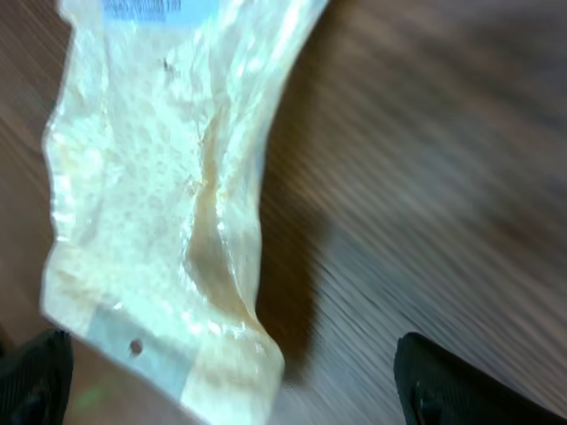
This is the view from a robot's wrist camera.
Point (558, 222) sits 11.8 cm from the camera.
The range from the camera to point (76, 155) is 18.3 cm.
In this photo, of point (56, 220) and point (327, 157), the more distant one is point (56, 220).
In the comparison between point (11, 311) and point (80, 308), the closer to the camera is point (80, 308).
